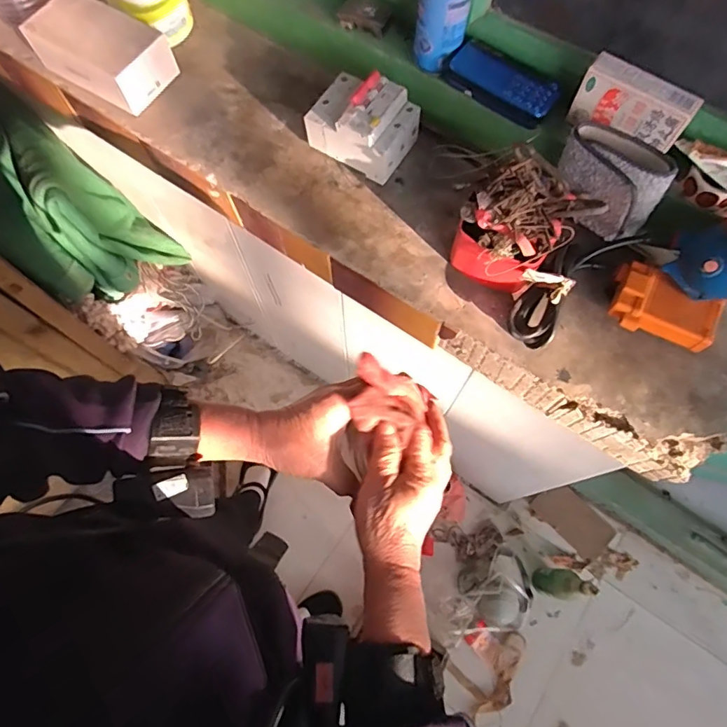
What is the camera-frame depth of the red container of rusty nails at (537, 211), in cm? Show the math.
Edges: (555, 167), (468, 277)
Actual size across the view: about 14.0 cm
Size in the image = sqrt((555 - 468)^2 + (277 - 167)^2) = 140 px
Focal length: about 490 px
Distance from the camera = focal length * actual size / size in the image = 490 * 14.0 / 140 = 49.0 cm
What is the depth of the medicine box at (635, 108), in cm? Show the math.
Edges: (580, 82), (683, 132)
Actual size across the view: about 11.2 cm
Size in the image = sqrt((683 - 580)^2 + (132 - 82)^2) = 114 px
Distance from the camera = focal length * actual size / size in the image = 490 * 11.2 / 114 = 48.1 cm
